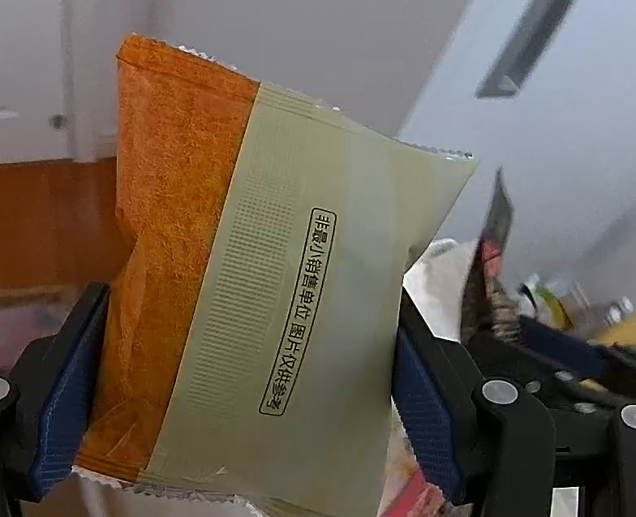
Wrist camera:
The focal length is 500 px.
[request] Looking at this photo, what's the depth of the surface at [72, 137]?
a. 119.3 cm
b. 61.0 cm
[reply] a
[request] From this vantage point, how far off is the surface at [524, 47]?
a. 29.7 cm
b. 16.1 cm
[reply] a
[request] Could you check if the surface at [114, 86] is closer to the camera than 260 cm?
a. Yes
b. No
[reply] a
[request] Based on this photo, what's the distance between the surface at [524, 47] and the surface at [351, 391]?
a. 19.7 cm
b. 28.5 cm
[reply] b
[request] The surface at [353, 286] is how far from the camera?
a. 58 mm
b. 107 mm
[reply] b
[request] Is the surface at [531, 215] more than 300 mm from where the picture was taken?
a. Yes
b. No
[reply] a
